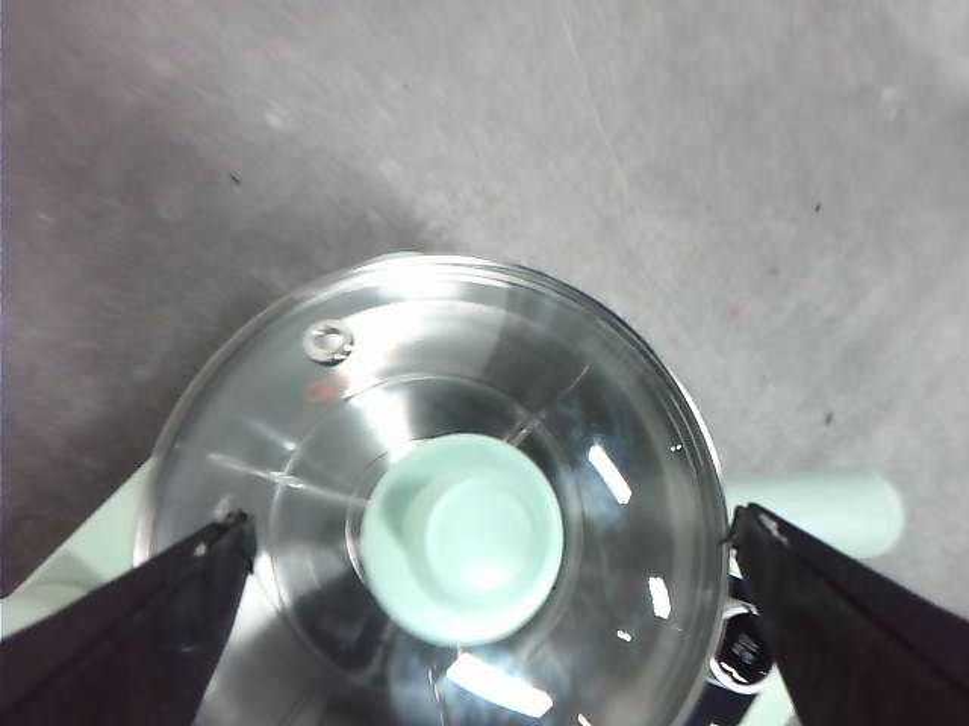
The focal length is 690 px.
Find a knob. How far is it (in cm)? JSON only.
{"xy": [461, 536], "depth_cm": 14.4}
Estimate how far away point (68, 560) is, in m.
0.242
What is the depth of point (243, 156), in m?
0.345
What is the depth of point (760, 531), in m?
0.109
